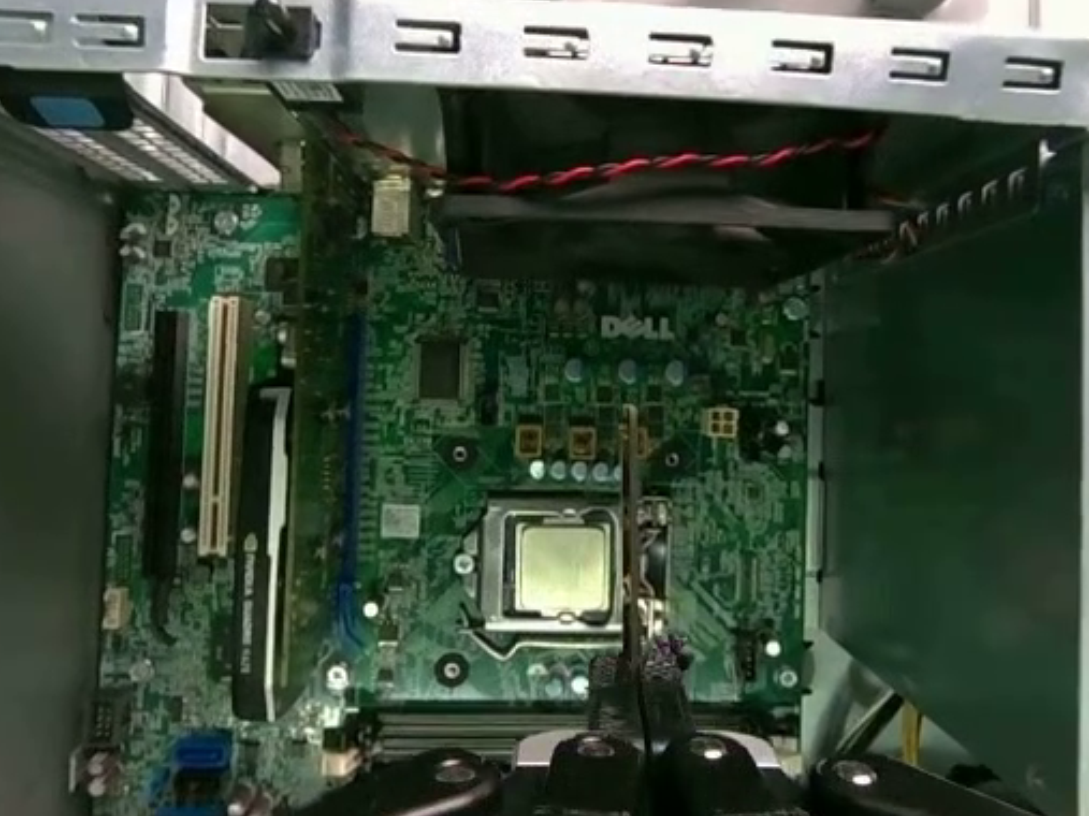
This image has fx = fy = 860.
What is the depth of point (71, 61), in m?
0.143
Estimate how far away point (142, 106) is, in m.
0.195
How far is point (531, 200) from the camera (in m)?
0.161
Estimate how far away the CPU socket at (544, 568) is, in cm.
30.1
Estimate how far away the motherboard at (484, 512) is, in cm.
30.2
